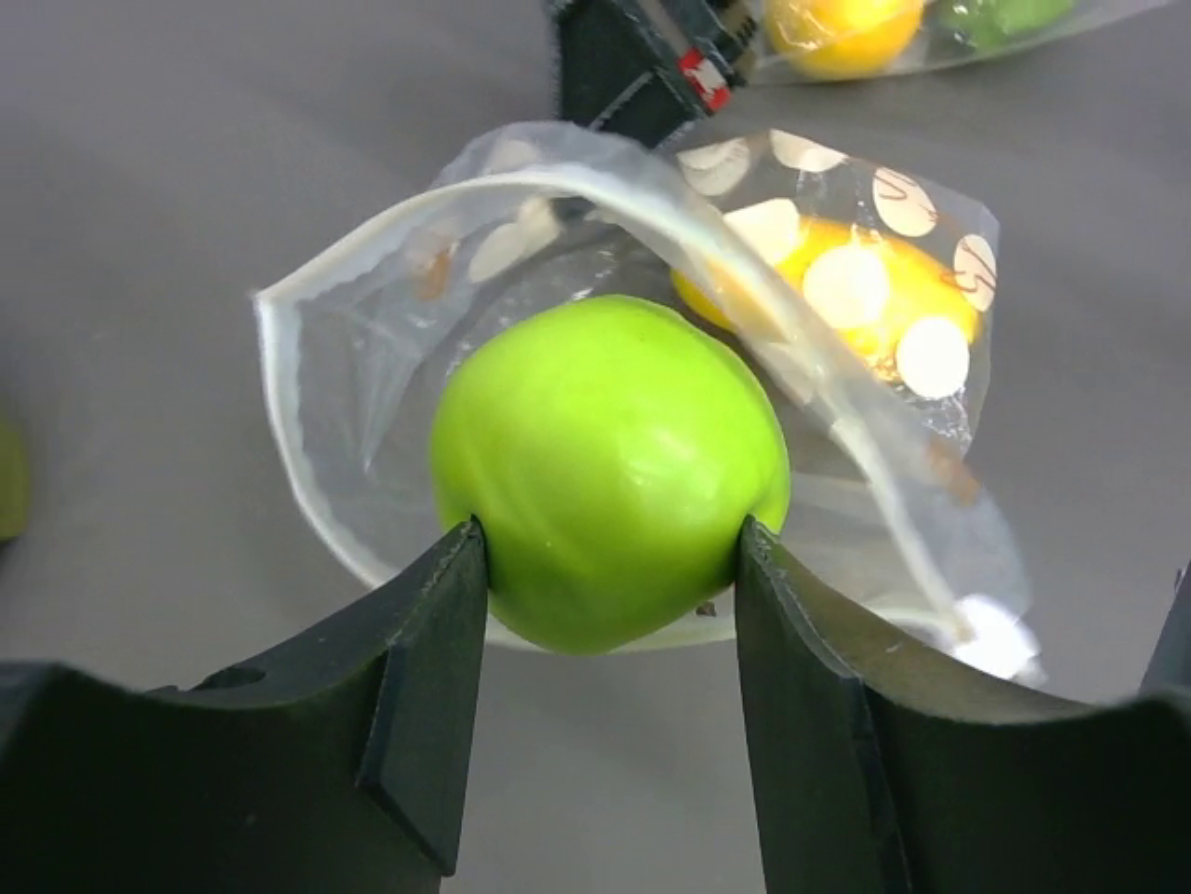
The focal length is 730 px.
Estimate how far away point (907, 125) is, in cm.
36.8
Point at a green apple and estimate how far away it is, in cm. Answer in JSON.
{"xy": [609, 442], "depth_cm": 13.3}
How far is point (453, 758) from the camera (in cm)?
11.4
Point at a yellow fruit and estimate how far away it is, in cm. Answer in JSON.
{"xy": [832, 38], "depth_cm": 33.4}
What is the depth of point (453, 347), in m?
0.306
